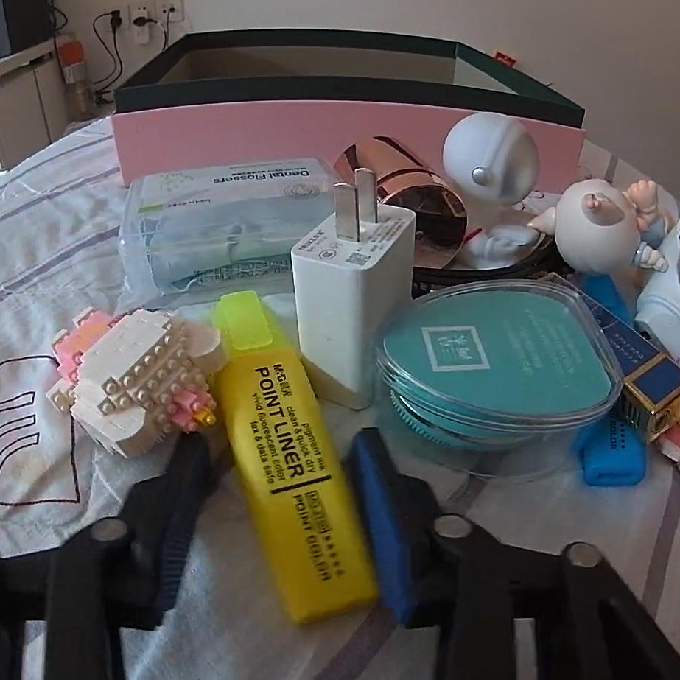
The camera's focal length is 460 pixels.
Query: 4 centimetres of clearance, enough for the yellow highlighter seen at [284, 451]? Write 1 for yes and 0 for no.
Result: 1
